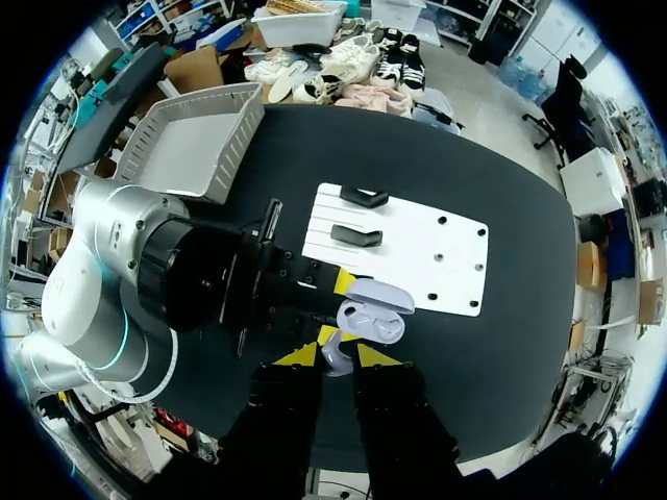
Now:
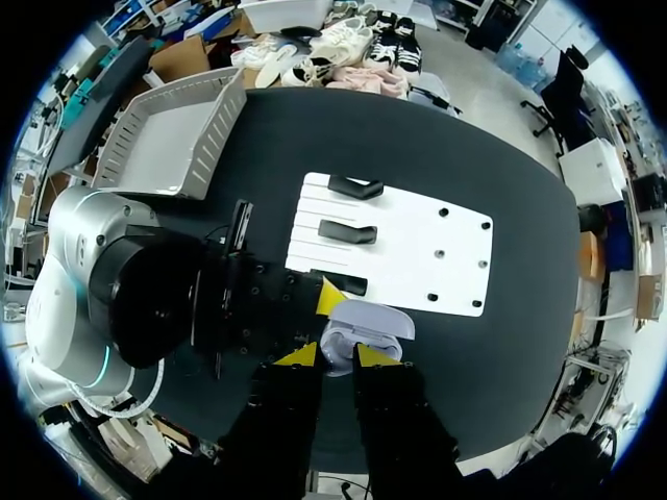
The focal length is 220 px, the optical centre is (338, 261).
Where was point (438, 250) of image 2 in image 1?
[437, 254]
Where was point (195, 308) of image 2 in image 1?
[228, 288]
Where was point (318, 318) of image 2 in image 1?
[335, 297]
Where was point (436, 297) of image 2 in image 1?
[435, 296]
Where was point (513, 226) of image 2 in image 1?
[509, 233]
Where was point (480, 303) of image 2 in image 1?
[477, 304]
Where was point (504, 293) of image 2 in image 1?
[501, 295]
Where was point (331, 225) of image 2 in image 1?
[342, 230]
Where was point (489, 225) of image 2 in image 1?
[484, 232]
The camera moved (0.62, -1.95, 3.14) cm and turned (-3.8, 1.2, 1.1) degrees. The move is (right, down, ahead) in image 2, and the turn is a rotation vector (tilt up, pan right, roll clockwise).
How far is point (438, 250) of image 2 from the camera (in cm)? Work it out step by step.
Match in image 1: (437, 254)
Lens distortion: too large to triangulate
Estimated depth ≈ 27.5 cm
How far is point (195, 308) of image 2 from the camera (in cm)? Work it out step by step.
Match in image 1: (228, 288)
Lens distortion: too large to triangulate
Estimated depth ≈ 12.0 cm
